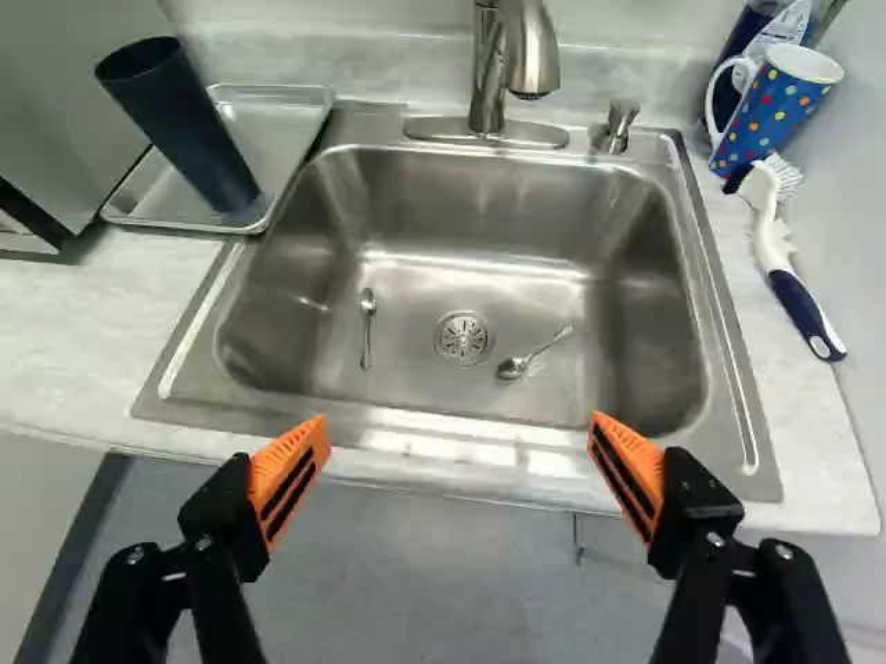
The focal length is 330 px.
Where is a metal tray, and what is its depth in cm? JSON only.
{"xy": [272, 121], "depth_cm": 52.6}
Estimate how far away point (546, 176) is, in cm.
50.5
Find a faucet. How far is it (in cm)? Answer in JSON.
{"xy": [515, 38], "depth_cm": 26.3}
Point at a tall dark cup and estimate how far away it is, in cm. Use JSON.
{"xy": [152, 79], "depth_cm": 29.1}
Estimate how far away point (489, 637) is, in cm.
83.1
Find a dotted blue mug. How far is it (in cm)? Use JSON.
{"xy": [795, 79], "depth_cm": 34.3}
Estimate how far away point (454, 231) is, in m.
0.606
